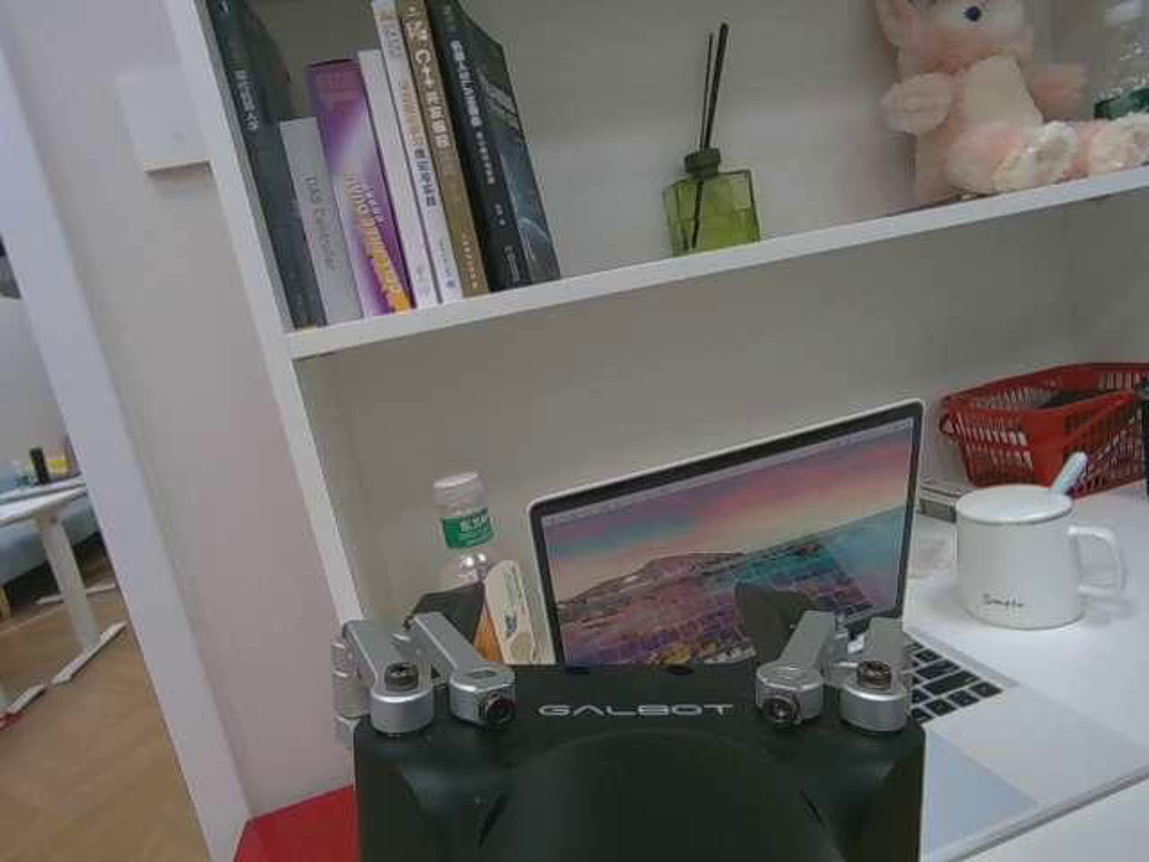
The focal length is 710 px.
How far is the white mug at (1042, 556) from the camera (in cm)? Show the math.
Real size ≈ 11.2 cm
Edge pixels: (1042, 487), (1042, 627)
Apparent size = 627 - 487 = 140 px
Depth = focal length * real size / apparent size = 710 * 11.2 / 140 = 56.8 cm
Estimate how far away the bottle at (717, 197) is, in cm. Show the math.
Real size ≈ 9.8 cm
Edge pixels: (667, 206), (753, 192)
Apparent size = sqrt((753 - 667)^2 + (206 - 192)^2) = 87 px
Depth = focal length * real size / apparent size = 710 * 9.8 / 87 = 80.0 cm
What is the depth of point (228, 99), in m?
0.508
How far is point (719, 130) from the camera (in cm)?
80.7
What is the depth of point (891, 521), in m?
0.544
